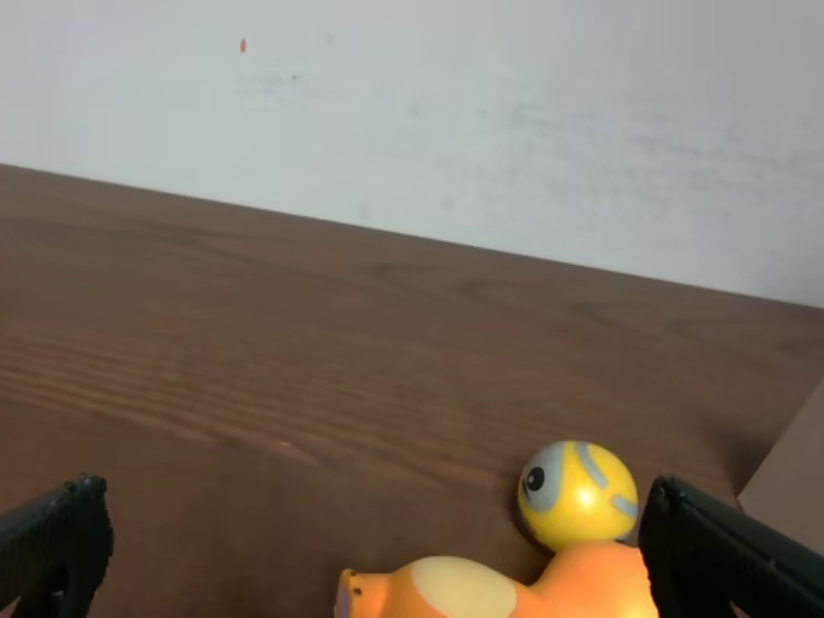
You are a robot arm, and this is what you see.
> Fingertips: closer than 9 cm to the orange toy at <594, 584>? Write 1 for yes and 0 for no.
0
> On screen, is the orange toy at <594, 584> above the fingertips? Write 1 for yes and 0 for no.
0
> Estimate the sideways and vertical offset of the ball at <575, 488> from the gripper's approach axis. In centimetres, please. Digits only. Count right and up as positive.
(9.9, -12.0)
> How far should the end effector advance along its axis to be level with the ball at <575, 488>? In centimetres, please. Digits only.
13.0
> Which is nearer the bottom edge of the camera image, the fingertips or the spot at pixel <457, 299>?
the fingertips
